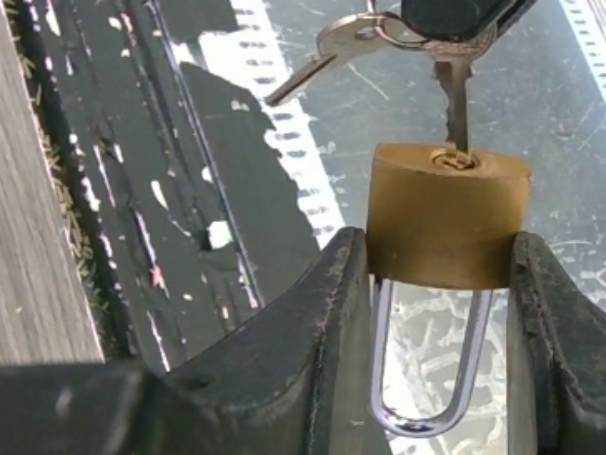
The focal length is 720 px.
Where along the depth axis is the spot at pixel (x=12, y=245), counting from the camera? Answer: About 30.8 centimetres
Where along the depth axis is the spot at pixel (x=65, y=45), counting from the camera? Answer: About 34.6 centimetres
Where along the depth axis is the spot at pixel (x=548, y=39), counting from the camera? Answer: About 58.2 centimetres
